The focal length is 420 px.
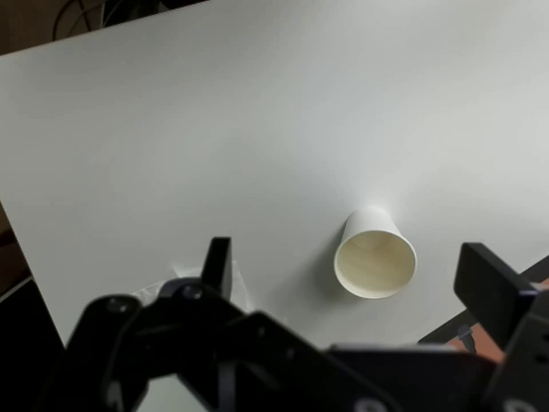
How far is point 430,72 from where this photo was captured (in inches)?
19.10

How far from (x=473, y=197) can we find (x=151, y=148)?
1.388 feet

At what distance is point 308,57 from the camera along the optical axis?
0.498 metres

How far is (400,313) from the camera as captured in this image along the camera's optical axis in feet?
1.985

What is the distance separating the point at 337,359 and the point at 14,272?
4.867ft

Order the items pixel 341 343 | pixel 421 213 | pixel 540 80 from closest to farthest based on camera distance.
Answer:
pixel 540 80, pixel 421 213, pixel 341 343

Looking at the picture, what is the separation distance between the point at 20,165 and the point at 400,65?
1.768ft

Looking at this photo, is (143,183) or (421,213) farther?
(143,183)

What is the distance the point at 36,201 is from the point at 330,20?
1.608 feet

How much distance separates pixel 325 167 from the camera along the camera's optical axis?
1.782ft

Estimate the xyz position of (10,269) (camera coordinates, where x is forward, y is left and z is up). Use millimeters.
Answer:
(1246, 794, -190)

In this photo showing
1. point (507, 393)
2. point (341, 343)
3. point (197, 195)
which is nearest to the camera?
point (507, 393)

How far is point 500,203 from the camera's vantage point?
20.75 inches

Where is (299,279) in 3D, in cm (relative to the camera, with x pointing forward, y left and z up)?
(61.0, -3.6, -10.7)

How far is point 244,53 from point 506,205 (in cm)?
37.3

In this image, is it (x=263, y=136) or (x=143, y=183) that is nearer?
(x=263, y=136)

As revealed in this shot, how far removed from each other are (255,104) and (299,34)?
0.317 ft

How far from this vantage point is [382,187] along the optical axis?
54.2 cm

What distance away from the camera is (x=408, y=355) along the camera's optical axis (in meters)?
0.095

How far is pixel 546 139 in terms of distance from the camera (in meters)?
0.492

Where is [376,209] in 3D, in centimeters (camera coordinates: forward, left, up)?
(54.6, -13.1, -0.5)

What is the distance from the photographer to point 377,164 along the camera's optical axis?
1.745ft

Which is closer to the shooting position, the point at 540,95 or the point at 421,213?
the point at 540,95
